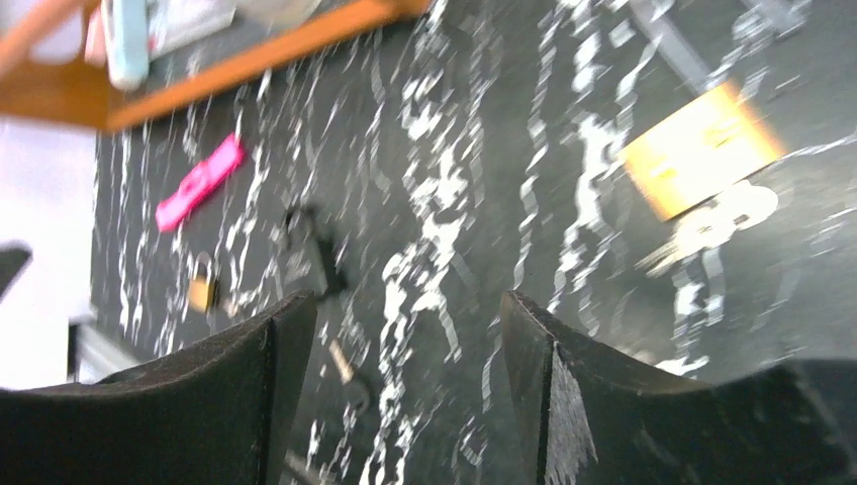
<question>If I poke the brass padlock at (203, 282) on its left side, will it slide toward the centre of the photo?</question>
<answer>yes</answer>
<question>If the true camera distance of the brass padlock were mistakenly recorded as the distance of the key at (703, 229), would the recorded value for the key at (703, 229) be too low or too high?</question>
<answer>too high</answer>
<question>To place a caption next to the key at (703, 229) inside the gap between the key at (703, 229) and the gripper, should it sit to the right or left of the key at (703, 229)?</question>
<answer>left</answer>
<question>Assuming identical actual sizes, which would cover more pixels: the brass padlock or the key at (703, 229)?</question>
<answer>the key</answer>
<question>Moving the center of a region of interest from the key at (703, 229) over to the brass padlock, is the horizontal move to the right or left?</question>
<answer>left</answer>
